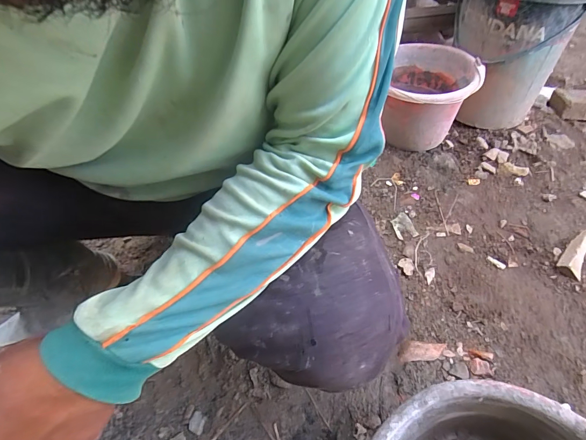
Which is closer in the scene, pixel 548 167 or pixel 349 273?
pixel 349 273

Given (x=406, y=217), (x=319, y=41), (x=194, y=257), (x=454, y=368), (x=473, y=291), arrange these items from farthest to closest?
(x=406, y=217), (x=473, y=291), (x=454, y=368), (x=194, y=257), (x=319, y=41)

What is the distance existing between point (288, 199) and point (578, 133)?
3.714 ft

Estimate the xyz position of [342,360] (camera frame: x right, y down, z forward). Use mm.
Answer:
(38, 106, 252)

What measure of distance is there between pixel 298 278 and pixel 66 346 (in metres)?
0.16

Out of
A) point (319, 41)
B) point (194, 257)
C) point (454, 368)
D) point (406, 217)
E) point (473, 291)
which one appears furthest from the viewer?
point (406, 217)

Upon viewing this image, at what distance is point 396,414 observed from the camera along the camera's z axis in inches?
13.49

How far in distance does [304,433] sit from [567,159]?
951 millimetres

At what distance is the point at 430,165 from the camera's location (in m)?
0.83

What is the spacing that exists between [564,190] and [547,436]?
27.22 inches

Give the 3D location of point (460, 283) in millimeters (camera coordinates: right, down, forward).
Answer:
(339, 128, 643)

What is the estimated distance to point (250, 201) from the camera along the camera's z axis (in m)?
0.26

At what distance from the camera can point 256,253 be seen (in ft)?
0.84

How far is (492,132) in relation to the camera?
91.8 cm

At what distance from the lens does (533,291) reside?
2.054ft

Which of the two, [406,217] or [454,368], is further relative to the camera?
[406,217]

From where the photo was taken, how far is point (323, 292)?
0.876ft

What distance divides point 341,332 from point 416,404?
165mm

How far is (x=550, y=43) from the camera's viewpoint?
731 millimetres

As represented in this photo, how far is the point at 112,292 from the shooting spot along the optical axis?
10.01 inches

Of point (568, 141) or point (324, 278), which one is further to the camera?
point (568, 141)

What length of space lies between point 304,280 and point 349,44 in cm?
17.7

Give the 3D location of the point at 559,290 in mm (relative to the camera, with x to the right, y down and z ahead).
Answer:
(541, 144, 625)
